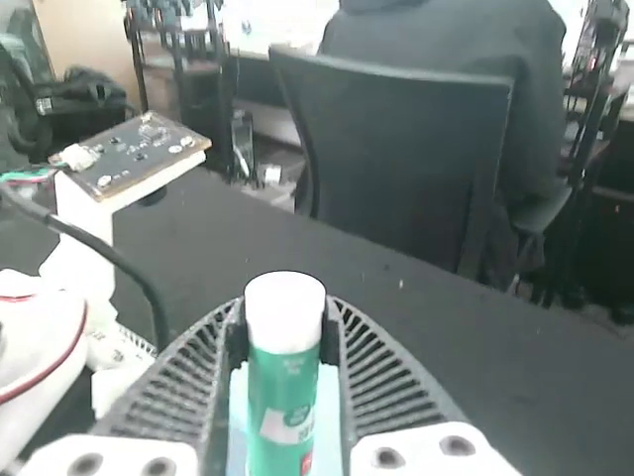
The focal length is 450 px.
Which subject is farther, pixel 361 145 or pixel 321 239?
pixel 361 145

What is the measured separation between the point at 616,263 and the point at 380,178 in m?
1.024

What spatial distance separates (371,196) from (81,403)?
58.4cm

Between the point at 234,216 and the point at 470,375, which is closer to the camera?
the point at 470,375

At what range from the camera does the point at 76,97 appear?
173.1 centimetres

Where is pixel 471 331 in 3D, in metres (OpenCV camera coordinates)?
(0.135, 0.087, 0.416)

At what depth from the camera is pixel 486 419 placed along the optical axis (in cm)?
33.5

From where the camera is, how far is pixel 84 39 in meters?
2.027

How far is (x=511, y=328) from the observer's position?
0.420 m

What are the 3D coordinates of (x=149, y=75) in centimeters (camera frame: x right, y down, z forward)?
(-85.7, -78.8, 217.6)

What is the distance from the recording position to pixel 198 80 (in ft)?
6.734

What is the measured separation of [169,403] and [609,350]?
0.428 meters

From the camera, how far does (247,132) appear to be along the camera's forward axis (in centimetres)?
221.0

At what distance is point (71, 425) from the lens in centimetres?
32.5

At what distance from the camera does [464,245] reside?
2.485 ft

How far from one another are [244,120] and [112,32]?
27.77 inches

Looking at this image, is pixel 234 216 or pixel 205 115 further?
pixel 205 115
